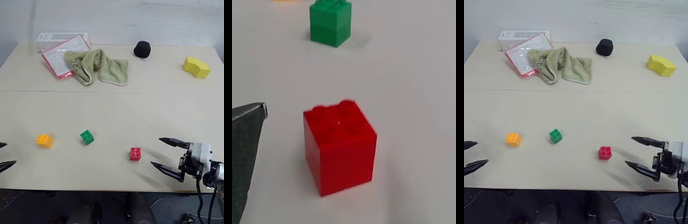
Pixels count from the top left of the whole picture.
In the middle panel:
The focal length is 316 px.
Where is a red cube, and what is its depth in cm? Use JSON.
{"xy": [339, 146], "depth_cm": 15.1}
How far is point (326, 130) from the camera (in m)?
0.158
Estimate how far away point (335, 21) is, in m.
0.291
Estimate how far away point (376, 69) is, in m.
0.280
